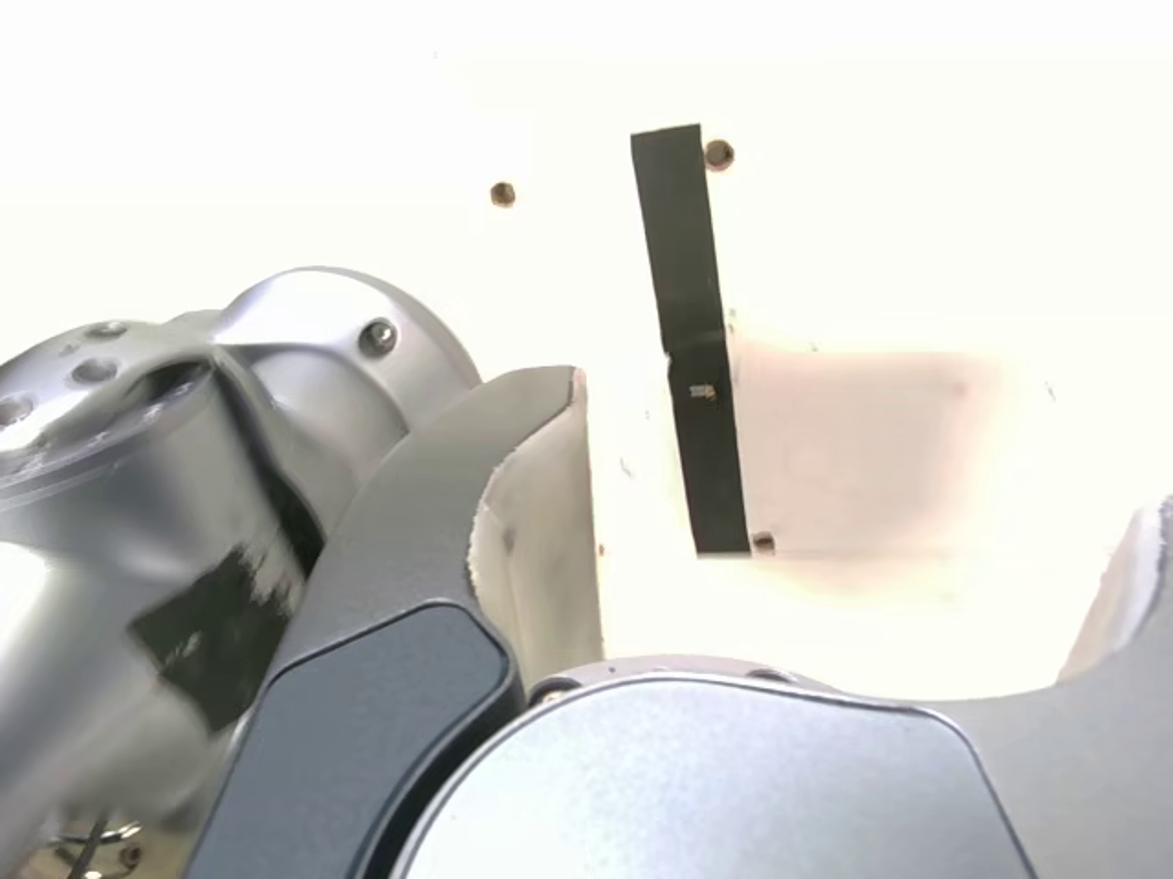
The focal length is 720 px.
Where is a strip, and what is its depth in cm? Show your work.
Pixel: (691, 337)
Opposite edges: (663, 346), (725, 338)
Apparent size = sqrt((725 - 663)^2 + (346 - 338)^2) = 63 px
Actual size ≈ 1.9 cm
Distance = focal length * actual size / apparent size = 720 * 1.9 / 63 = 21.7 cm
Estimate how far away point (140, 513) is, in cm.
14.7
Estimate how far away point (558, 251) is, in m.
0.220
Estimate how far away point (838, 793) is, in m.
0.051
